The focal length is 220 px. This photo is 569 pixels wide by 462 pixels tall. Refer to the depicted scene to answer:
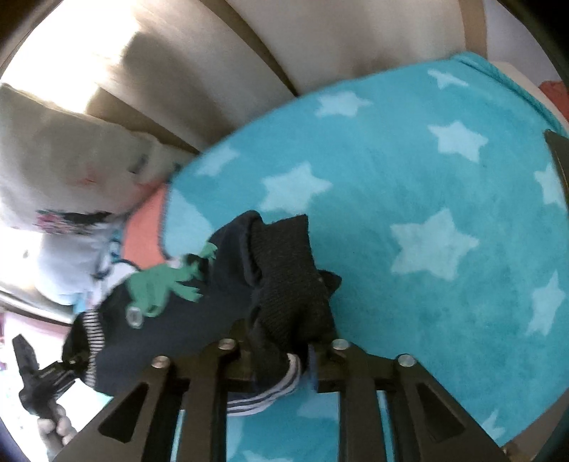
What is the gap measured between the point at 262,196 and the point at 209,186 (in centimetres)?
7.6

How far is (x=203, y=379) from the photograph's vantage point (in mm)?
55

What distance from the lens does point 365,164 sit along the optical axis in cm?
15.1

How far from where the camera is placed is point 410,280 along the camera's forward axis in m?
0.11

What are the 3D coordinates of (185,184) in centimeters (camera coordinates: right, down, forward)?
(-12.1, -7.5, 24.9)

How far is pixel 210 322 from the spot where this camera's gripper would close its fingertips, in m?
0.06

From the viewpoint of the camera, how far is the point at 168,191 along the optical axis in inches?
10.47

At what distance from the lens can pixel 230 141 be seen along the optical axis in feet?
0.77

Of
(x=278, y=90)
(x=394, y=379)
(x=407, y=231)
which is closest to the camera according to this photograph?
(x=394, y=379)

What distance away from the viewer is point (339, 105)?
181 millimetres

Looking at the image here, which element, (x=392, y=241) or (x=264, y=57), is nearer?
(x=392, y=241)

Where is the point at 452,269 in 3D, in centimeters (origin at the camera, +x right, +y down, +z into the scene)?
(10.2, 1.5, 10.2)

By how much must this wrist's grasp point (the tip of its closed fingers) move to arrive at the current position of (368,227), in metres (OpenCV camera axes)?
(0.056, -0.047, 0.007)

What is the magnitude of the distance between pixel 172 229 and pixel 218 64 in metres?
0.20

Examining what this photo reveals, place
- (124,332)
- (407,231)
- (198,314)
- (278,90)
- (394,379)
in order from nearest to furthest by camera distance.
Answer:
(394,379), (407,231), (198,314), (124,332), (278,90)

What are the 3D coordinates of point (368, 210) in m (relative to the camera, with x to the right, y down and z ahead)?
(0.059, -0.023, 0.140)

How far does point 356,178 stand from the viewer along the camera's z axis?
151mm

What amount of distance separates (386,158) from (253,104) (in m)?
0.18

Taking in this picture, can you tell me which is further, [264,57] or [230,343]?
[264,57]

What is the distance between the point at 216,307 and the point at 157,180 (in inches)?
8.33

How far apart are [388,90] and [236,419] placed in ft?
1.07

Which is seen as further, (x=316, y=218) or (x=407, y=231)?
(x=316, y=218)

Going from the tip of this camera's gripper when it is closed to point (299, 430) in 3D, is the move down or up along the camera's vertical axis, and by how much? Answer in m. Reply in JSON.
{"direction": "down", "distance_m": 0.088}

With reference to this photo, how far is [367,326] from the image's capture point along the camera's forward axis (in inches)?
4.58

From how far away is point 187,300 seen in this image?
16.2 centimetres

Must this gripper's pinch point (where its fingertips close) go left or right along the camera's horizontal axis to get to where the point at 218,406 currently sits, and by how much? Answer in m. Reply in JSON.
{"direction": "left", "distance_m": 0.019}

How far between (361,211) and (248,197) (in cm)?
10.0
